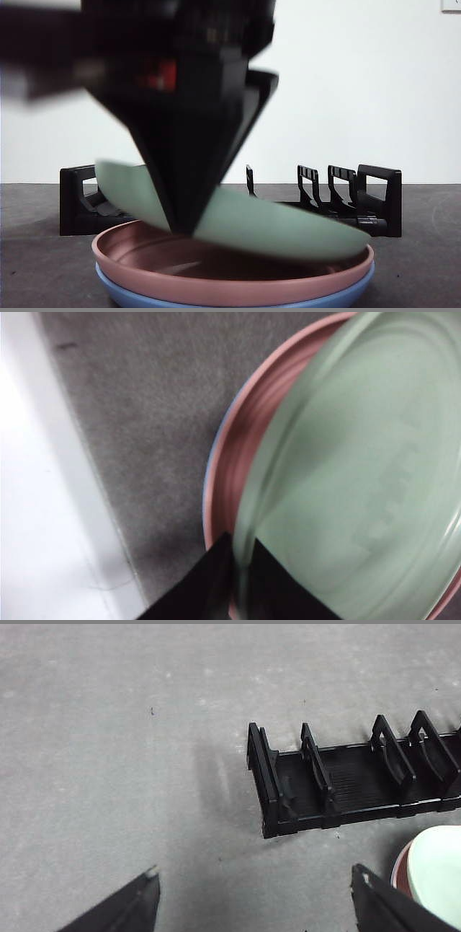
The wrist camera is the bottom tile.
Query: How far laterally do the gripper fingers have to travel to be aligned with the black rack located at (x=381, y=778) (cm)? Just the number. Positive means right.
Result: +16.3
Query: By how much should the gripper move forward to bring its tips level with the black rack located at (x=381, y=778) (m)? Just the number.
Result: 0.385
